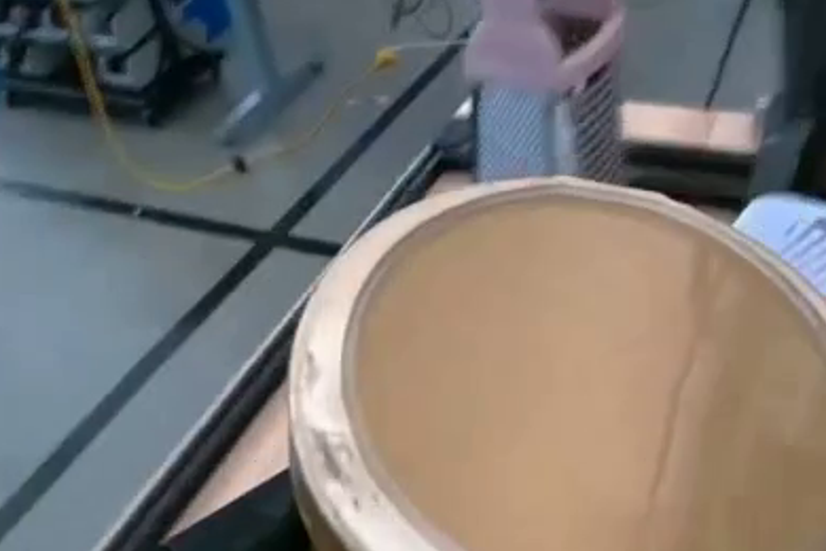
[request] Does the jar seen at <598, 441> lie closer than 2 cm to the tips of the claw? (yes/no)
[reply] no
